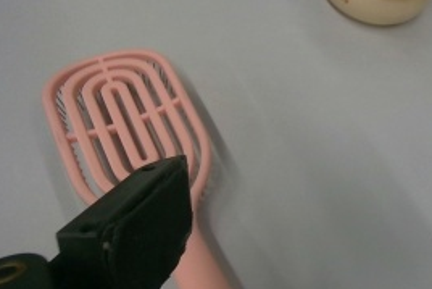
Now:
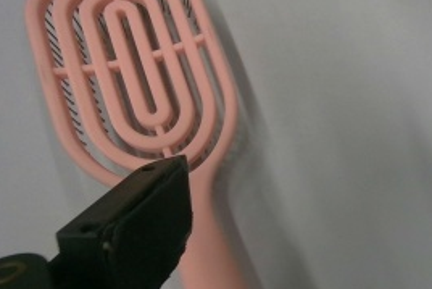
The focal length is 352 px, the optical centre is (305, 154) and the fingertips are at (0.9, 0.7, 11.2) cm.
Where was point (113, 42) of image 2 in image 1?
[110, 111]
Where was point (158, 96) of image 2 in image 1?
[148, 146]
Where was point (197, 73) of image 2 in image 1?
[176, 126]
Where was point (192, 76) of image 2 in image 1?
[172, 129]
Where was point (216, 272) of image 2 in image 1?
[208, 280]
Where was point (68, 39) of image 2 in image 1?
[75, 113]
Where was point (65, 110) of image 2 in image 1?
[76, 165]
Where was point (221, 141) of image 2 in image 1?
[200, 175]
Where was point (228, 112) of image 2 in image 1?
[203, 153]
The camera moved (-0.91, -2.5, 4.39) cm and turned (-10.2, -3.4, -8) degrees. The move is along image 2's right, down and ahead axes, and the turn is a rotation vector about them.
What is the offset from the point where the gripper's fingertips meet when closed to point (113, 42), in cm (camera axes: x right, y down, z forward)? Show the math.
Same point in image 1: (110, 111)
Lens distortion: small
With the camera's turn undone = (110, 111) rotated by (10.2, 3.4, 8) degrees = (141, 22)
Disparity in x = 141 - 113 = 28 px
Pixels from centre = 141 - 305 = -164 px
Depth = (focal length × move right - pixels from centre × move ahead) / disparity = (352 × (-0.91) - (-164) × 4.39) / 28 = (-320.32 - (-719.96)) / 28 = 399.64 / 28 = 14.3 cm
Right of the camera = (x - centre x) × depth / focal length = (113 - 305) × 14.3 / 352 = -7.8 cm
Down from the camera = (y - centre y) × depth / focal length = (42 - 154) × 14.3 / 352 = -4.6 cm
From the fingertips = (right, down, depth) - fingertips = (-7.8, -4.6, 14.3) - (0.9, 0.7, 11.2) = (-8.7, -5.3, 3.1) cm
Would the fingertips close on that exact spot? no
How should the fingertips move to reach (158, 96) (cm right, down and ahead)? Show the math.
Same point in image 1: (148, 146)
Lens distortion: small
With the camera's turn undone = (148, 146) rotated by (10.2, 3.4, 8) degrees = (176, 63)
Disparity in y = 63 - 96 = -33 px
Pixels from centre = 63 - 154 = -91 px
Depth = (focal length × move down - pixels from centre × move ahead) / disparity = (352 × (-2.5) - (-91) × 4.39) / (-33) = (-880 - (-399.49)) / (-33) = -480.51 / (-33) = 14.6 cm
Right of the camera = (x - centre x) × depth / focal length = (158 - 305) × 14.6 / 352 = -6.1 cm
Down from the camera = (y - centre y) × depth / focal length = (96 - 154) × 14.6 / 352 = -2.4 cm
From the fingertips = (right, down, depth) - fingertips = (-6.1, -2.4, 14.6) - (0.9, 0.7, 11.2) = (-7.0, -3.1, 3.4) cm
Would the fingertips close on that exact spot? no
